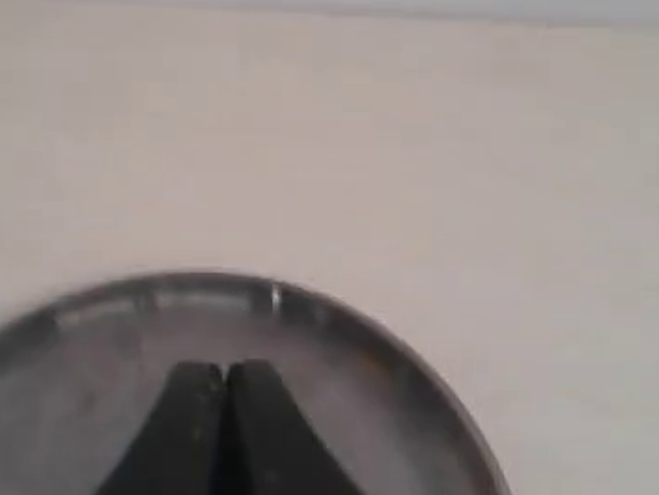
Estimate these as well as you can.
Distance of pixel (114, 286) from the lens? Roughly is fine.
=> Approximately 0.41 m
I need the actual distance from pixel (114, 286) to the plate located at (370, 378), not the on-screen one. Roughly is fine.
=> Approximately 0.13 m
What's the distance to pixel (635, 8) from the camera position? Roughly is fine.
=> Approximately 0.44 m
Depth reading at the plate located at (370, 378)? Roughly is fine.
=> Approximately 0.35 m
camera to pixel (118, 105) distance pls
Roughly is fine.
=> Approximately 0.51 m
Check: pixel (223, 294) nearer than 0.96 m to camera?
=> Yes
